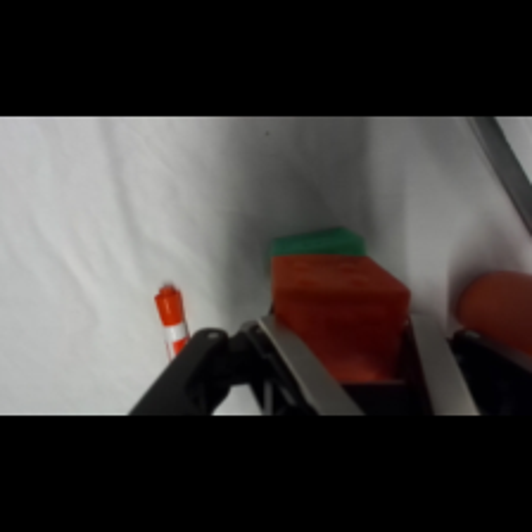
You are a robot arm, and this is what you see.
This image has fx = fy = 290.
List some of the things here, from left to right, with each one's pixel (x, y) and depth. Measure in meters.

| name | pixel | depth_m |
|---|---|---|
| orange marker | [169, 305] | 0.221 |
| orange round object | [169, 305] | 0.221 |
| green block | [333, 241] | 0.181 |
| orange round object | [497, 307] | 0.187 |
| gray metal bar | [502, 157] | 0.198 |

